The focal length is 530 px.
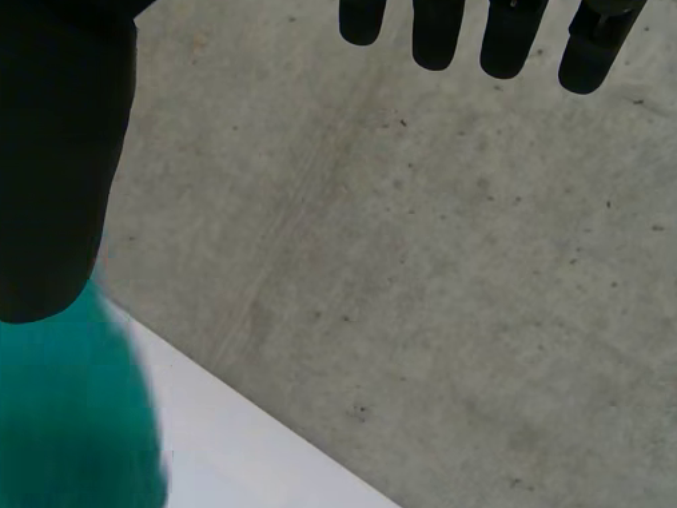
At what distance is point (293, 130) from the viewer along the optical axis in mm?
721

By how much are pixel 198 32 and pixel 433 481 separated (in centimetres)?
69.8

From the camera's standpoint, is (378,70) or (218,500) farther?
(378,70)

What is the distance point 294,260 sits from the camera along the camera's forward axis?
2.344 ft

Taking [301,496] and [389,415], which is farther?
[389,415]

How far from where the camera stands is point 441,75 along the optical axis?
0.664m

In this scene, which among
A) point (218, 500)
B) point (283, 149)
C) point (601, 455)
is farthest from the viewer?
point (283, 149)

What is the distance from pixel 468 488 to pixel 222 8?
72.9 cm

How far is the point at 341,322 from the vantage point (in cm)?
69.3

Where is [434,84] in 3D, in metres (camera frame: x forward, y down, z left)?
(0.668, -0.215, -0.122)

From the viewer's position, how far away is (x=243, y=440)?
61.3 centimetres

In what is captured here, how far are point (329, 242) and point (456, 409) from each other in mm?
265

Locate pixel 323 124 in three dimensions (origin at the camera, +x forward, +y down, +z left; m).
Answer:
(0.708, -0.173, 0.020)

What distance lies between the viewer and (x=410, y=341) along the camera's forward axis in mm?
666

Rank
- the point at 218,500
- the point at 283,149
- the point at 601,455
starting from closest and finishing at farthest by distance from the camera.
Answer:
1. the point at 218,500
2. the point at 601,455
3. the point at 283,149

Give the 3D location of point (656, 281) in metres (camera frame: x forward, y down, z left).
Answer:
(0.589, 0.031, -0.359)

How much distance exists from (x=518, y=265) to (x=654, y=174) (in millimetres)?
181

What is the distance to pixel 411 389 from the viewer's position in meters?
0.664

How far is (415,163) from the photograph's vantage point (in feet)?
2.202

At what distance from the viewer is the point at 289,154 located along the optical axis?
28.38 inches

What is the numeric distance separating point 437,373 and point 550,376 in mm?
133

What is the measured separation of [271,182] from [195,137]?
0.140 metres

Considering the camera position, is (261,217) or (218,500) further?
(261,217)
